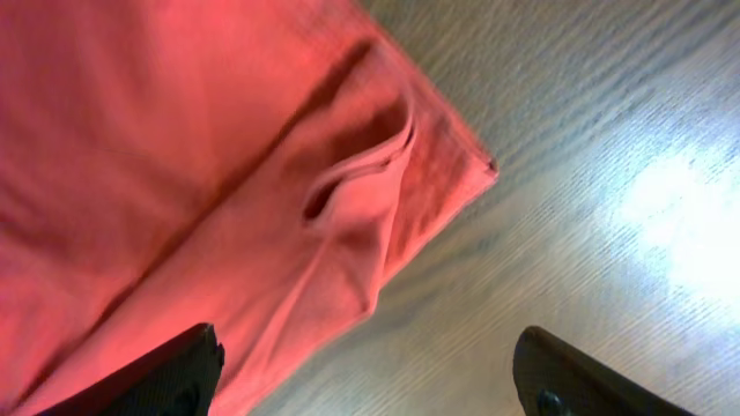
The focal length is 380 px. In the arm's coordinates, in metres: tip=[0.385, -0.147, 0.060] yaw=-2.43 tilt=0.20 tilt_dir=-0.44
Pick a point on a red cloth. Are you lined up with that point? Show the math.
Red cloth: pixel (243, 161)
Spot straight below the gripper: (379, 254)
Gap right in the picture ~ -0.057 m
Gap up in the picture ~ 0.037 m
Picture right, in the arm's axes = (cos(yaw), sin(yaw)) = (cos(-2.43), sin(-2.43)) = (-0.757, -0.653)
Picture up, in the arm's axes = (-sin(yaw), cos(yaw)) = (0.653, -0.757)
Move = gap right * picture right + gap up * picture up = -0.057 * (-0.757, -0.653) + 0.037 * (0.653, -0.757) = (0.067, 0.009) m
Goal = tip + move = (0.385, -0.147) + (0.067, 0.009) = (0.452, -0.138) m
Length of the move = sqrt(0.067**2 + 0.009**2) = 0.068 m
Lined up (within 0.02 m)? 0.068 >= 0.02, so no
